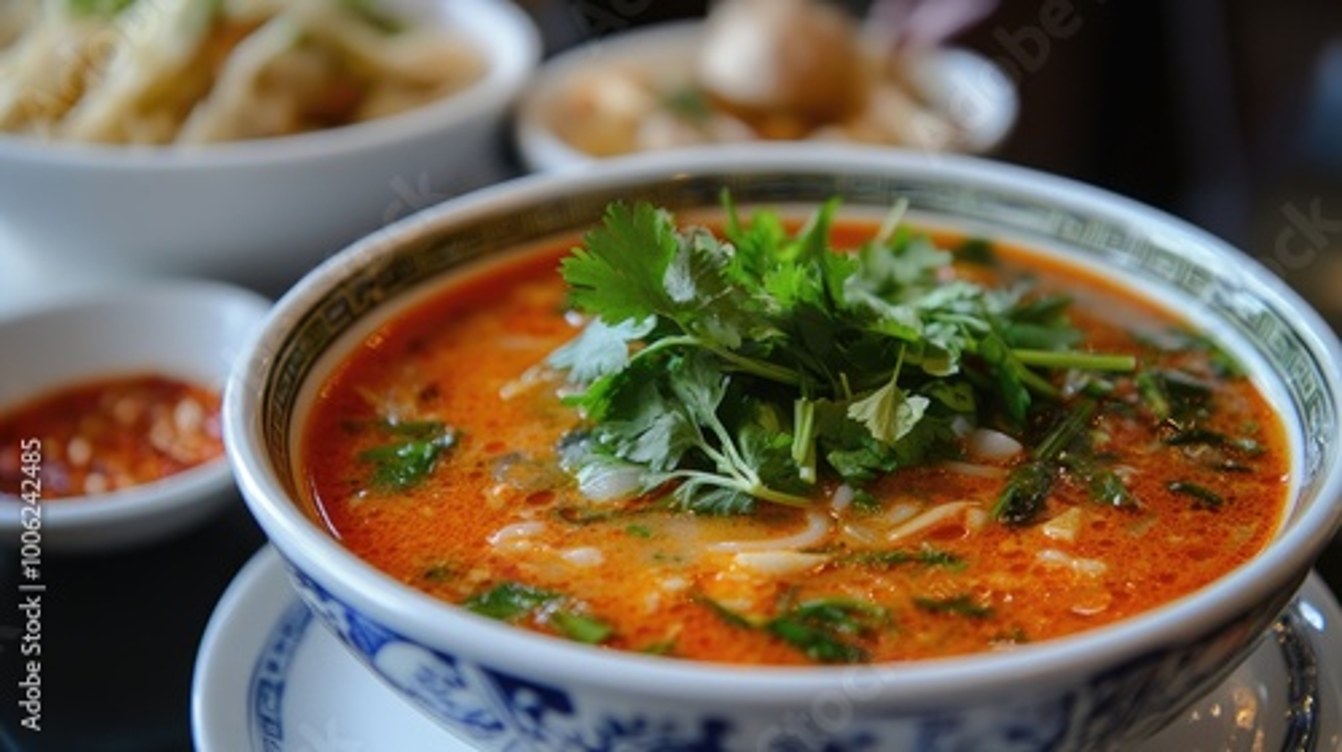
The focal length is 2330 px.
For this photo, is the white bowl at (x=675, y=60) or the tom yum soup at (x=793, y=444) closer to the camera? The tom yum soup.
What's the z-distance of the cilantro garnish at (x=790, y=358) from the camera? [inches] Around 14.3in.
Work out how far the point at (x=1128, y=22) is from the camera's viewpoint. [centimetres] Around 83.0cm.
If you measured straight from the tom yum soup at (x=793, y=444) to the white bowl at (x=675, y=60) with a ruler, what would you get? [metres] Around 0.323m.
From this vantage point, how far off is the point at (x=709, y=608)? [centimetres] Around 33.1cm.
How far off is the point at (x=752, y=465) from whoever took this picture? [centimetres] Around 34.9cm.
